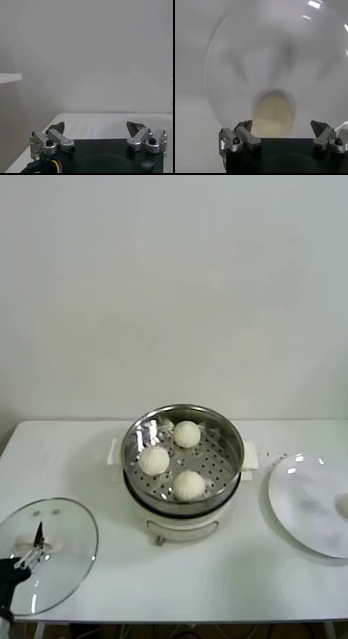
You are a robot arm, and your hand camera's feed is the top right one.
**Question:** The baozi located at x=273, y=114 — depth?
**Answer:** 12.0 inches

**Question:** The spot at x=255, y=115 — depth?
**Answer:** 12.0 inches

**Question:** The spot at x=321, y=8 — depth?
**Answer:** 11.6 inches

**Question:** The spot at x=278, y=103 — depth?
**Answer:** 12.3 inches

**Question:** The spot at x=176, y=132 — depth?
**Answer:** 12.0 inches

**Question:** The spot at x=282, y=36 — depth?
**Answer:** 12.0 inches

**Question:** Please determine how far apart the baozi located at x=273, y=114 and the spot at x=306, y=86 are.
**Answer:** 3.6 inches

**Question:** Range to the spot at x=306, y=86?
**Answer:** 12.6 inches

